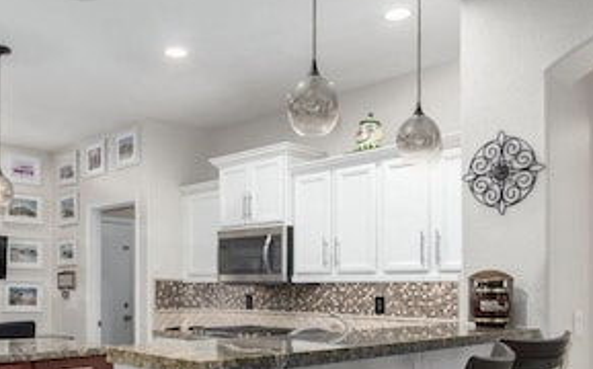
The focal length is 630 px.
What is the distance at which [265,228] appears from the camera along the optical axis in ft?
16.8

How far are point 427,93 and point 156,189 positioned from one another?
8.60 feet

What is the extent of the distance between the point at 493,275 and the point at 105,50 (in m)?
2.85

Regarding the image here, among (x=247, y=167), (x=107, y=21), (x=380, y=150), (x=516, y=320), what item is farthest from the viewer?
(x=247, y=167)

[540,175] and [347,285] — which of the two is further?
[347,285]

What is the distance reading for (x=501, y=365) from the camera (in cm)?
164

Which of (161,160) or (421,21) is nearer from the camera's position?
(421,21)

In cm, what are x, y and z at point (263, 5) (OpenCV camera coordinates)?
(-20, -98, 366)

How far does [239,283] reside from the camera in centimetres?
575

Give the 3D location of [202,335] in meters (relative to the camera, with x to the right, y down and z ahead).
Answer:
(-0.86, 1.37, 5.53)

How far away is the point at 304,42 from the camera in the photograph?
422 centimetres

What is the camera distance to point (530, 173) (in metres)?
3.13

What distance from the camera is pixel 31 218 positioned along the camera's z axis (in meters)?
6.82

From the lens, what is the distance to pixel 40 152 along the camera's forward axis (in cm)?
705

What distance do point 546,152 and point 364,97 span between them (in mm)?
2261

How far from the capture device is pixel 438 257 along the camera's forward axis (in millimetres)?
4106

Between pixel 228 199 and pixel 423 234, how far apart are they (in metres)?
1.93

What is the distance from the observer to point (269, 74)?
485 cm

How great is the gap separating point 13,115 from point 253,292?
2743 mm

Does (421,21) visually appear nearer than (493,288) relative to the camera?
No

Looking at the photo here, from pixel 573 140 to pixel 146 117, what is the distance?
3805 mm

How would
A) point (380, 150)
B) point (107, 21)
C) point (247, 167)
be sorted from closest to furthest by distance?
point (107, 21), point (380, 150), point (247, 167)

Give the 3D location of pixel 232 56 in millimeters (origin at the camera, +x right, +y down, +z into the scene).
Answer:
(-452, -862, 4440)
